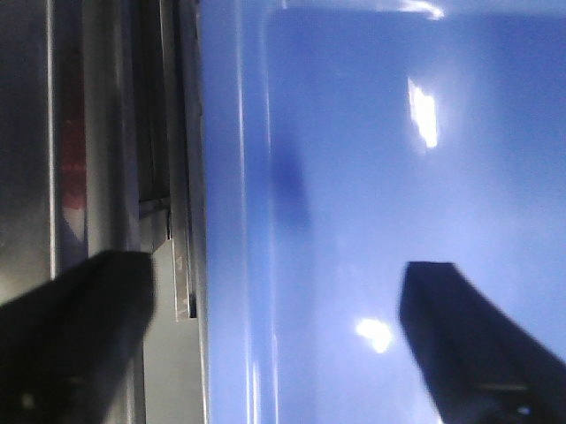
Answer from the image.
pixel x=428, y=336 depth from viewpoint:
93 mm
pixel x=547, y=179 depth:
215 mm
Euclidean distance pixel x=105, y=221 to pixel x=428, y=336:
163 mm
